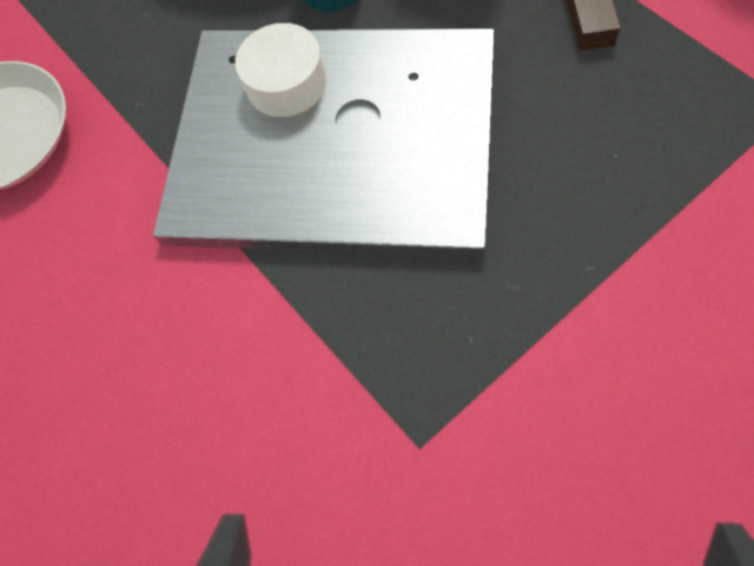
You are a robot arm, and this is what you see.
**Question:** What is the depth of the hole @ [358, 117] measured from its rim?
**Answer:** 0.3 cm

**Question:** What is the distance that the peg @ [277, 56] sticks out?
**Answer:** 1.7 cm

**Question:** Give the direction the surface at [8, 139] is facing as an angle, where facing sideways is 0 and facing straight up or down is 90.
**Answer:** 90 deg

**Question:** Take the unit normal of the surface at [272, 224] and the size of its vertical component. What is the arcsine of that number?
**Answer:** 90 deg

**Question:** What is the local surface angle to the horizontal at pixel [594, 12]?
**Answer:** 0 deg

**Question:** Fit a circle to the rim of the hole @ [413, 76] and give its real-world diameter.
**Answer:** 0.5 cm

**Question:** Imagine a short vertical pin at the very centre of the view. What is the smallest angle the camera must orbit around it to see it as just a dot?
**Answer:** 24 deg

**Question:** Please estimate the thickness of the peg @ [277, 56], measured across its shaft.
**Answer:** 3.6 cm

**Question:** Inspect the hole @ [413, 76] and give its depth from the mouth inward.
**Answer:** 0.3 cm

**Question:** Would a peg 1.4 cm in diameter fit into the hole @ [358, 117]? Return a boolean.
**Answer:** True

